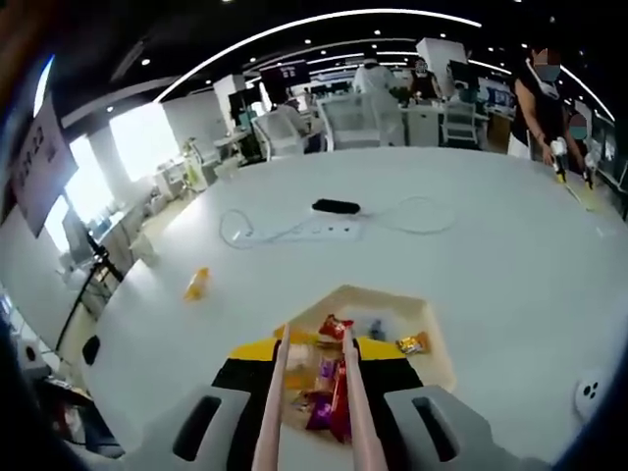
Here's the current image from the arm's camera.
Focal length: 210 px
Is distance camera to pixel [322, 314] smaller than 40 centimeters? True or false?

True

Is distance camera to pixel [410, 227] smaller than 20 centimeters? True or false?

False

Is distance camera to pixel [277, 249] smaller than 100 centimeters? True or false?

True

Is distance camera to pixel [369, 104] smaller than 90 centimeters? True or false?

False

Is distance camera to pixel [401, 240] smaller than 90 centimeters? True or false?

True

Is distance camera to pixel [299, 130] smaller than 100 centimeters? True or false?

False

